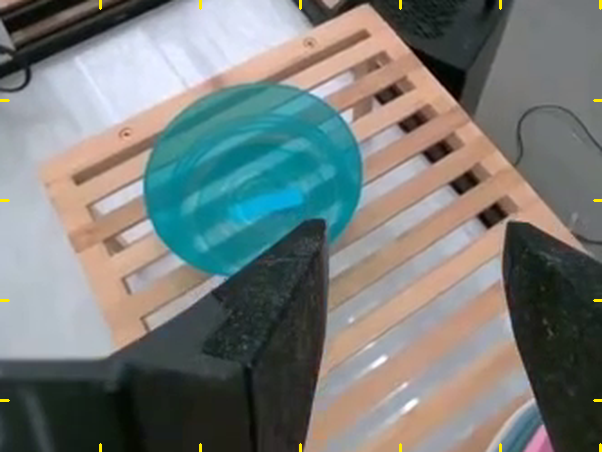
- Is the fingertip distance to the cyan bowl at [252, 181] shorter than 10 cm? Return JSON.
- {"result": false}
